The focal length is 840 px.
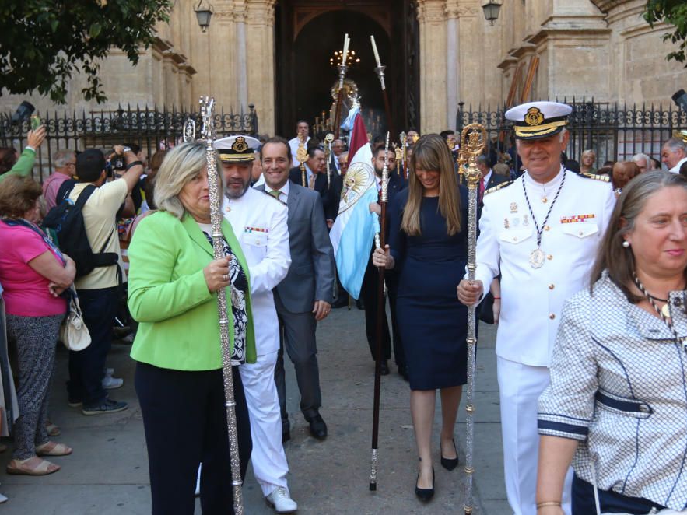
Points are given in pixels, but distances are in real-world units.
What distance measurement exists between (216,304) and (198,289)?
0.70ft

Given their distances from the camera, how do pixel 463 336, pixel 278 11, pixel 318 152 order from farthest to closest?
pixel 278 11 → pixel 318 152 → pixel 463 336

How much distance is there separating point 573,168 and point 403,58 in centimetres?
1220

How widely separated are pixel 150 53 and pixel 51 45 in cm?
739

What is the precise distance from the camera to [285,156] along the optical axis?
5.64 metres

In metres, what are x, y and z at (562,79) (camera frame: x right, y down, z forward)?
(4.01, -3.26, 15.40)

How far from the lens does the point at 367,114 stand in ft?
101

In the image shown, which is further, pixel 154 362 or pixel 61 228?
pixel 61 228

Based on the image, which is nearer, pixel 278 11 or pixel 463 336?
pixel 463 336

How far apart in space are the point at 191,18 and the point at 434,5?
5904 mm

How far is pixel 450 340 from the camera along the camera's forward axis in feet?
16.4

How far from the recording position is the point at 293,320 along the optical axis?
221 inches

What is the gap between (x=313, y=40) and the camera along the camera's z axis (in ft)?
102

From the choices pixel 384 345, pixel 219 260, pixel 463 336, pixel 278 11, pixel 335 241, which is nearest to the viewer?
pixel 219 260

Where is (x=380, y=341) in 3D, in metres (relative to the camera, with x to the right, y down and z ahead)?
(0.22, 0.51, 5.12)

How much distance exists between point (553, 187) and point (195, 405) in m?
1.87

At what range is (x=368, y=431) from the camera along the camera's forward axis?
6018 millimetres

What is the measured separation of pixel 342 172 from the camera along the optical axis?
11.1 meters

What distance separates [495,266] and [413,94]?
16119 millimetres

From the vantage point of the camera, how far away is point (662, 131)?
44.2 ft

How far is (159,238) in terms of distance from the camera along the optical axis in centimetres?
336

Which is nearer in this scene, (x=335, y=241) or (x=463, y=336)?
(x=463, y=336)

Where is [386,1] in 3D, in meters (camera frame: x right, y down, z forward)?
(1.39, -8.33, 27.32)
